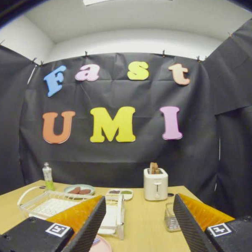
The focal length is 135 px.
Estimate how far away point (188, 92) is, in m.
1.018
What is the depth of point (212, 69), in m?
0.937
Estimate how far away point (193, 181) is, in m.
1.007
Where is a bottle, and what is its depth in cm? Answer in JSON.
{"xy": [48, 176], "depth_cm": 66.4}
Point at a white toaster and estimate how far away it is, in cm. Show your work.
Location: (156, 184)
Endpoints: (144, 184), (168, 184)
Apparent size = 168 − 144 = 24 px
Real size ≈ 12.3 cm
Distance from the camera = focal length × real size / apparent size = 135 × 12.3 / 24 = 69.2 cm
